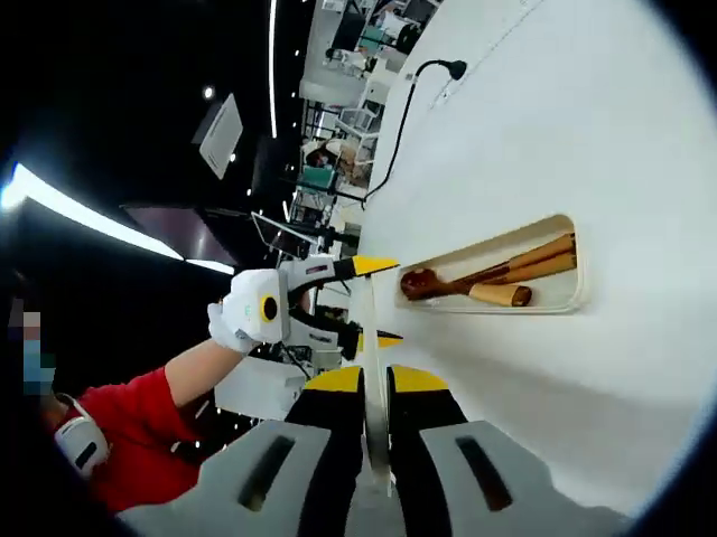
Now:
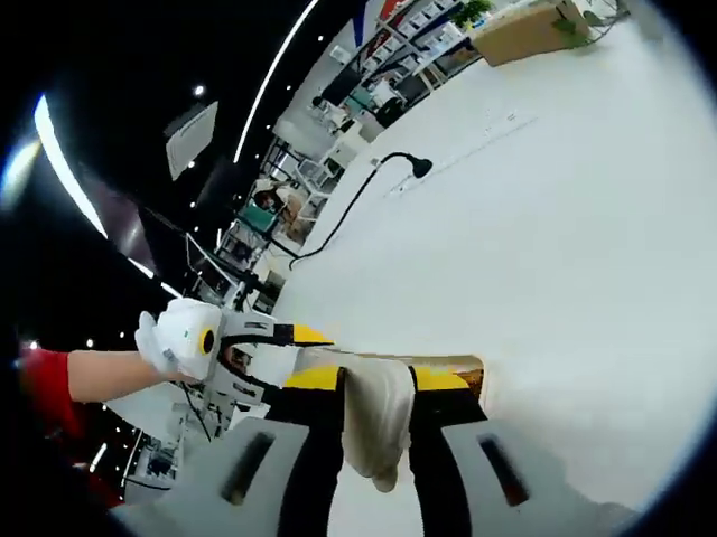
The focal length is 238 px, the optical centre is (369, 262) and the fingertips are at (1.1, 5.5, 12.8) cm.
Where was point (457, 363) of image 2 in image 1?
[545, 232]
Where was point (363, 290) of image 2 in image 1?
[436, 200]
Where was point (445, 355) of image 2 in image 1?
[534, 222]
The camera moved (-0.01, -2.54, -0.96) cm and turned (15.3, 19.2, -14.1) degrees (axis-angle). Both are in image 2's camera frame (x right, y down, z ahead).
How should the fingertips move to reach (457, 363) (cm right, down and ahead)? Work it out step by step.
Match in image 1: (545, 232)
Lens distortion: too large to triangulate
Depth by eye: about 14.2 cm
Right of the camera: about 5.9 cm
Down from the camera: about 6.8 cm
From the fingertips = (right, down, depth) - fingertips = (5.9, 6.8, 14.2) - (1.1, 5.5, 12.8) = (4.8, 1.3, 1.4) cm
Between the fingers? maybe
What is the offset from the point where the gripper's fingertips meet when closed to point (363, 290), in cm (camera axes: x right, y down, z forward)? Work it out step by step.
Match in image 1: (436, 200)
Lens distortion: too large to triangulate
Depth by eye: about 33.2 cm
Right of the camera = (x - centre x) * depth / focal length = (363 - 369) * 33.2 / 238 = -0.8 cm
Down from the camera = (y - centre y) * depth / focal length = (290 - 262) * 33.2 / 238 = 3.9 cm
From the fingertips = (right, down, depth) - fingertips = (-0.8, 3.9, 33.2) - (1.1, 5.5, 12.8) = (-1.9, -1.6, 20.4) cm
Between the fingers? no
